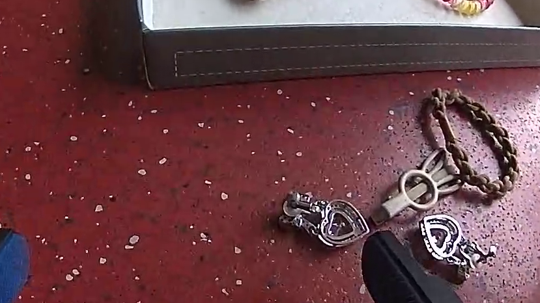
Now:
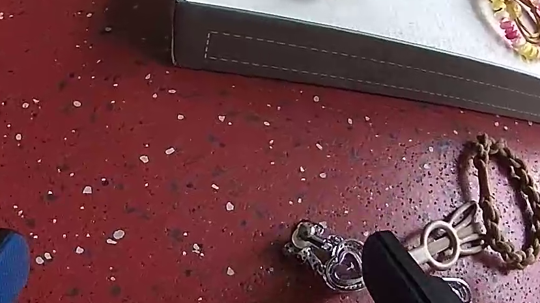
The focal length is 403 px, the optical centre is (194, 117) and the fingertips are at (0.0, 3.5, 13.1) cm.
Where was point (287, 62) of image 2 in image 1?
[248, 65]
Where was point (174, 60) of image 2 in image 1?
[151, 84]
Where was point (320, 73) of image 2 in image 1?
[278, 69]
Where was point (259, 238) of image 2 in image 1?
[256, 217]
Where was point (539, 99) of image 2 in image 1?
[486, 46]
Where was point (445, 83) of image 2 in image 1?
[394, 52]
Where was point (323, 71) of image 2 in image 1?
[280, 66]
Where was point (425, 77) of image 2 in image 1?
[374, 51]
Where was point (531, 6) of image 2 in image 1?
out of view
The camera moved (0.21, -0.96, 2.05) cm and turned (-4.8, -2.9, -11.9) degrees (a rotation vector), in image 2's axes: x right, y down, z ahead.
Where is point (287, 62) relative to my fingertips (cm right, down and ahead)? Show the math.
In image 1: (248, 65)
Lens distortion: too large to triangulate
Depth ~ 14.4 cm
Right of the camera = (x - centre x) * depth / focal length = (287 - 194) * 14.4 / 403 = 3.3 cm
Down from the camera = (y - centre y) * depth / focal length = (62 - 117) * 14.4 / 403 = -2.0 cm
From the fingertips = (right, down, depth) - fingertips = (3.3, -2.0, 14.4) - (0.0, 3.5, 13.1) = (3.3, -5.5, 1.3) cm
Is that point where the fingertips would close? no
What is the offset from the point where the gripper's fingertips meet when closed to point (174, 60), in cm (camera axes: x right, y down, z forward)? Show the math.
In image 1: (151, 84)
Lens distortion: small
With the camera's turn undone = (151, 84) rotated by (4.8, 2.9, 11.9) degrees = (182, 44)
Disparity in y = 44 - 60 = -16 px
Pixels from centre = 44 - 117 = -73 px
Depth = (focal length * move down - pixels from centre * move ahead) / disparity = (403 * (-0.96) - (-73) * 2.05) / (-16) = (-386.88 - (-149.65)) / (-16) = -237.23 / (-16) = 14.8 cm
Right of the camera = (x - centre x) * depth / focal length = (174 - 194) * 14.8 / 403 = -0.7 cm
Down from the camera = (y - centre y) * depth / focal length = (60 - 117) * 14.8 / 403 = -2.1 cm
From the fingertips = (right, down, depth) - fingertips = (-0.7, -2.1, 14.8) - (0.0, 3.5, 13.1) = (-0.7, -5.6, 1.7) cm
Is that point where the fingertips would close? no
